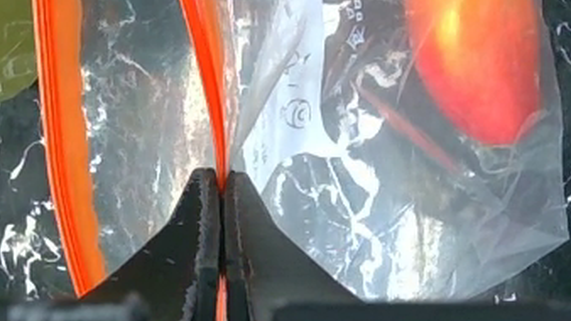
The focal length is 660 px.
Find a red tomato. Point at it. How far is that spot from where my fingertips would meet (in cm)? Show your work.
Where the fingertips would meet: at (221, 183), depth ≈ 14.9 cm
Red tomato: at (470, 22), depth ≈ 32.4 cm
Forward = object depth - fingertip depth = 32.4 - 14.9 = 17.5 cm
Right of the fingertips ≈ 12.0 cm
Down from the fingertips ≈ -5.6 cm
Straight-line distance = √(forward² + right² + down²) = √(17.5² + 12.0² + (-5.6)²) = 21.9 cm
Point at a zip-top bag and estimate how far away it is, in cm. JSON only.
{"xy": [358, 107], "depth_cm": 35.6}
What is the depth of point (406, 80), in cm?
34.3
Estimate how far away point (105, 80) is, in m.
0.409
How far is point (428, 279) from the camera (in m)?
0.356
